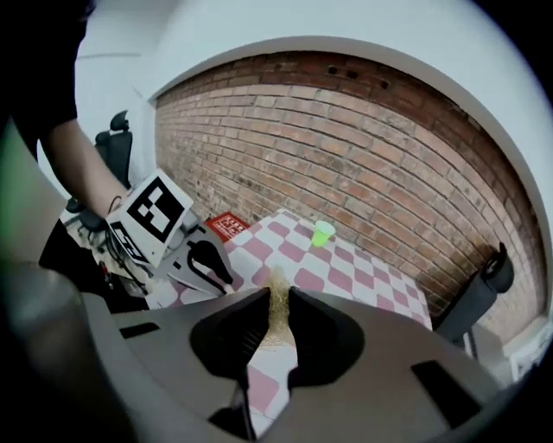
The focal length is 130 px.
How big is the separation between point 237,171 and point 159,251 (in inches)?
27.95

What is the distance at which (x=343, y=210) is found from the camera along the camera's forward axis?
20.12 inches

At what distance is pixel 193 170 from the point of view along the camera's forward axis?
97.1 centimetres

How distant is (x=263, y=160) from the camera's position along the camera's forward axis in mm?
608

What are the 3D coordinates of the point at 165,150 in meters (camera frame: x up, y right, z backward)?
(0.913, -1.399, -1.185)

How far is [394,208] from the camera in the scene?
15.76 inches

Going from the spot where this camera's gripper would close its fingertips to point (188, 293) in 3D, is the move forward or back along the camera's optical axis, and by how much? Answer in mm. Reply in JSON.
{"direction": "forward", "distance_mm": 131}

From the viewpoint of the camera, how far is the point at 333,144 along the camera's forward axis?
42.9 centimetres

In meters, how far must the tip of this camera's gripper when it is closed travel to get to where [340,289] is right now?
0.337

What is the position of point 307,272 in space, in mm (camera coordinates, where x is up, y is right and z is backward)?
(-144, 86, -372)

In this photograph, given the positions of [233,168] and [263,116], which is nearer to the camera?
[263,116]

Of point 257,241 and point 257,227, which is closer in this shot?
point 257,241

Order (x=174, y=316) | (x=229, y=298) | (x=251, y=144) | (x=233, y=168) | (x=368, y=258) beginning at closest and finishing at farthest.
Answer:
(x=174, y=316), (x=229, y=298), (x=368, y=258), (x=251, y=144), (x=233, y=168)

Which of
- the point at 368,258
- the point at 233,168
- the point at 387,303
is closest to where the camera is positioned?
the point at 387,303

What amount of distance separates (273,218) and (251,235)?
0.494 ft

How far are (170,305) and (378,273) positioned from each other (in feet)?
2.174

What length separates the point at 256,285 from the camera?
0.300m

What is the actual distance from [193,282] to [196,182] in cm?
113.4

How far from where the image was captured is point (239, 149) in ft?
2.145

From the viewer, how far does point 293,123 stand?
0.467 m

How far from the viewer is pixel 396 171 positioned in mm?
352

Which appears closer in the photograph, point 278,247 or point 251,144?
point 278,247

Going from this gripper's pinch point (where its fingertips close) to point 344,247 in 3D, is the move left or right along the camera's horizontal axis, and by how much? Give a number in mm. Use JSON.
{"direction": "right", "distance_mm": 284}

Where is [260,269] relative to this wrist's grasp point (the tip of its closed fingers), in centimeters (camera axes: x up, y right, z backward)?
(-7.2, -4.2, -23.7)

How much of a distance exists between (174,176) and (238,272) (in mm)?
1603

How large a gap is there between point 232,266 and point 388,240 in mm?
598

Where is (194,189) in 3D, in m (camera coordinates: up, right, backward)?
(0.321, -0.772, -1.064)
